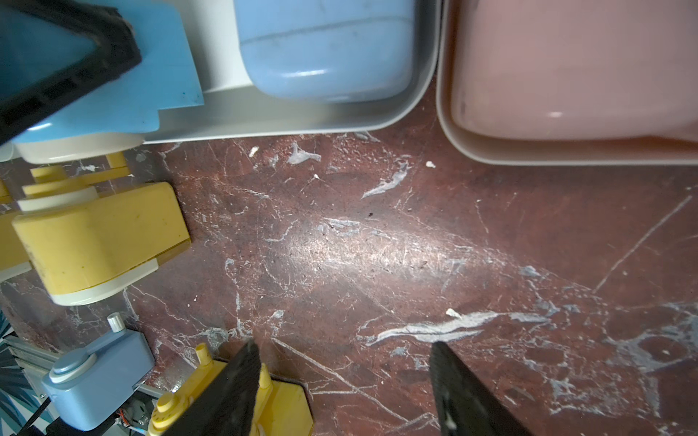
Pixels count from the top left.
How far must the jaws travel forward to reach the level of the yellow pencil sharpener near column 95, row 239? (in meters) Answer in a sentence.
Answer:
Depth-wise, along the approach, the yellow pencil sharpener near column 95, row 239 lies in front of the fingers by 0.075 m.
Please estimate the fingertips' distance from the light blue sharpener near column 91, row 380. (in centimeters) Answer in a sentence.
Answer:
The straight-line distance between the gripper tips and the light blue sharpener near column 91, row 380 is 34.2 cm.
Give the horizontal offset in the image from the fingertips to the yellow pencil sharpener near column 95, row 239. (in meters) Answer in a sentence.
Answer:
Lining my fingers up with the yellow pencil sharpener near column 95, row 239 takes a sideways move of 0.166 m to the left.
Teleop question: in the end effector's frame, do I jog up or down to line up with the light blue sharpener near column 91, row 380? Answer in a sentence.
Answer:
For pointing at the light blue sharpener near column 91, row 380, the required vertical shift in gripper coordinates is down.
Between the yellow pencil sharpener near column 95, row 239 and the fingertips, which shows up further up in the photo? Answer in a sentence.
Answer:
In the photo, the yellow pencil sharpener near column 95, row 239 appears further up.
